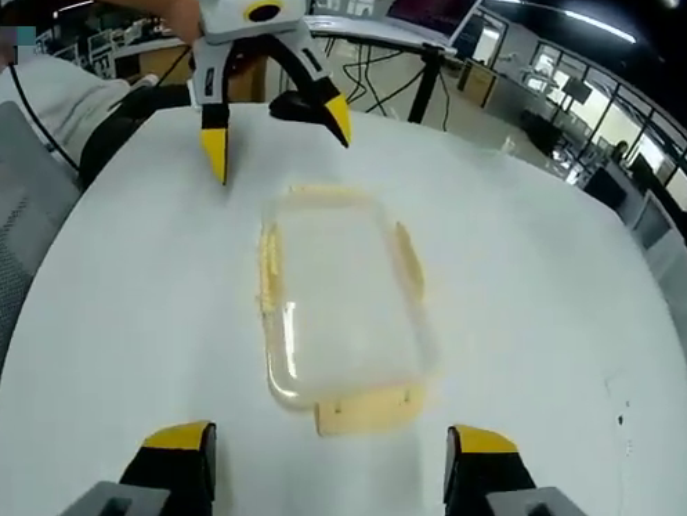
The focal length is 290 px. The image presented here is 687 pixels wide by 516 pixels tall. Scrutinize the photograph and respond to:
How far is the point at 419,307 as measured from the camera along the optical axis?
20.8cm

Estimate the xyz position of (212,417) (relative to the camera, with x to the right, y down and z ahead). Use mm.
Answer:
(-72, 87, 131)

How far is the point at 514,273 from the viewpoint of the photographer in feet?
0.86

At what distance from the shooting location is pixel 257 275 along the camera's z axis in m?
0.20

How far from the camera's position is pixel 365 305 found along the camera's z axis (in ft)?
0.66

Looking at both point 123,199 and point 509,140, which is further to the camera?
point 509,140

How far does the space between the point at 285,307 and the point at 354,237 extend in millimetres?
88

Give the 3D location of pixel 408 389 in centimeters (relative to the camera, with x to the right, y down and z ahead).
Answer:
(4.1, 7.9, 16.1)

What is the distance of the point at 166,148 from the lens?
0.29m

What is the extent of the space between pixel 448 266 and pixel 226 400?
7.98 inches

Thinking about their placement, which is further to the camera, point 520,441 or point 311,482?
point 520,441

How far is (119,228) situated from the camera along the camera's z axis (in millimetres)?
200

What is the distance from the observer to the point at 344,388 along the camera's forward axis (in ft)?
0.52

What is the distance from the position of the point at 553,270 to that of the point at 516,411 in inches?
7.88

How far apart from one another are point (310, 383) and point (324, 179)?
0.20 meters

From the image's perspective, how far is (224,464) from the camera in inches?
4.57

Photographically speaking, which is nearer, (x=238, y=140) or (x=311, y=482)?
(x=311, y=482)

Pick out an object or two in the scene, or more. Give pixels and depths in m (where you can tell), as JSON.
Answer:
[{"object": "side latches", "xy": [270, 269], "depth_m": 0.180}, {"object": "end latches", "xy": [369, 412], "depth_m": 0.147}, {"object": "clear plastic food container", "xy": [343, 303]}]
